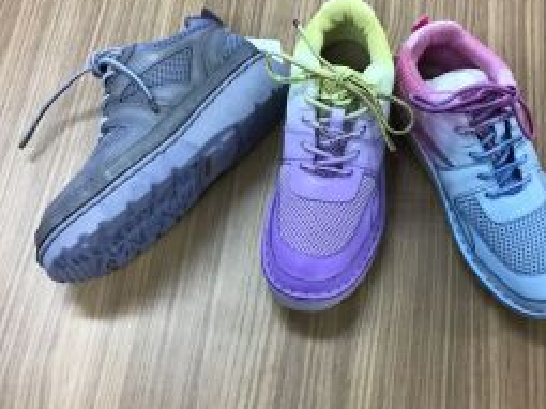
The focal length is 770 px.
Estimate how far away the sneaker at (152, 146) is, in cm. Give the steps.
Edges: (38, 264), (271, 39)
Physical size across the line of sight ≈ 28.6 cm
Size in pixels = sqrt((271 - 38)^2 + (264 - 39)^2) = 324 px
Distance = focal length * physical size / size in pixels = 770 * 28.6 / 324 = 68.0 cm
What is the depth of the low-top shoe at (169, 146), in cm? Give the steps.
Edges: (38, 264), (271, 39)
Physical size across the line of sight ≈ 28.6 cm
Size in pixels = sqrt((271 - 38)^2 + (264 - 39)^2) = 324 px
Distance = focal length * physical size / size in pixels = 770 * 28.6 / 324 = 68.0 cm
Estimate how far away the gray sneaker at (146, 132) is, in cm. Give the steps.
Edges: (277, 41), (45, 273)
Physical size across the line of sight ≈ 29.0 cm
Size in pixels = sqrt((277 - 45)^2 + (273 - 41)^2) = 328 px
Distance = focal length * physical size / size in pixels = 770 * 29.0 / 328 = 68.1 cm
